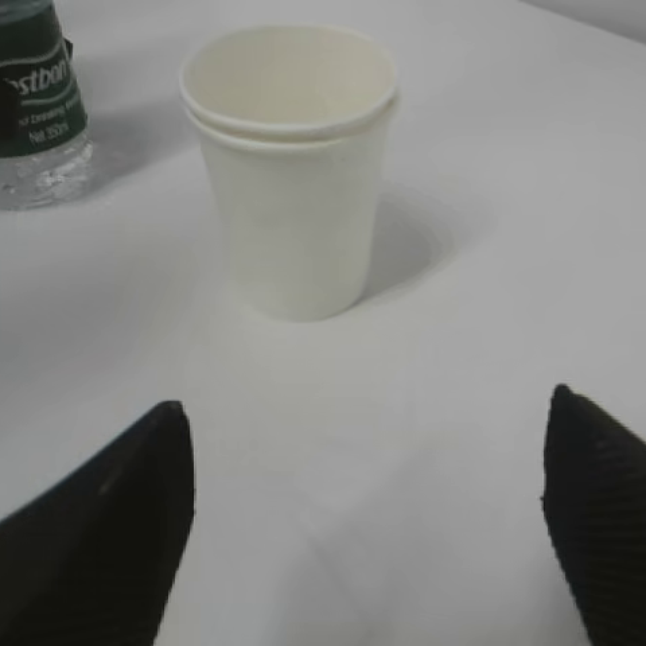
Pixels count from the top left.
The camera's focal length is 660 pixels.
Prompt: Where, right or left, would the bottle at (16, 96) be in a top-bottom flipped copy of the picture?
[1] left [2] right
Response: 1

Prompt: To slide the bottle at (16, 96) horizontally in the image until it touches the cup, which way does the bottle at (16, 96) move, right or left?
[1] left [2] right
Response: 2

